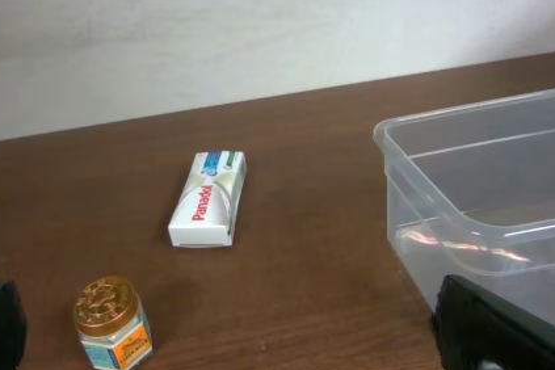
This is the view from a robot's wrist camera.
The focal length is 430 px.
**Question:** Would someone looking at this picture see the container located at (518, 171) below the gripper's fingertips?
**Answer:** No

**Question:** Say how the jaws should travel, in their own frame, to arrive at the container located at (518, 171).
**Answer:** 22.9 cm to the right, 9.2 cm down, 22.7 cm forward

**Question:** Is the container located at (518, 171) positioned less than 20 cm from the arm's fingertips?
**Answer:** No

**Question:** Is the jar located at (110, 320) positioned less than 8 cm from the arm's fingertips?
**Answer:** No

